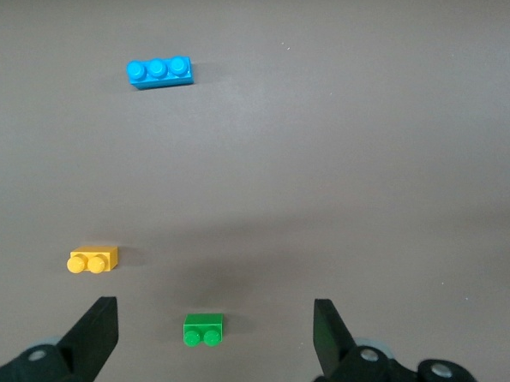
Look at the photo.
Does a tool sliding straight from the yellow block seen at x=94, y=260 to the green two-stud brick seen at x=202, y=329 move toward the image's left edge?
Answer:
No
Which of the green two-stud brick seen at x=202, y=329 or the blue three-stud brick seen at x=159, y=73 has the larger y coordinate if y increases downward in the image?
Answer:
The green two-stud brick
Which way, right or left in the camera's view, would the yellow block seen at x=94, y=260 move if kicked on the side turned toward the green two-stud brick seen at x=202, y=329?
Answer:
Left
If you stood in front of the camera looking at it, would the blue three-stud brick seen at x=159, y=73 be on your right?
Answer:
Yes
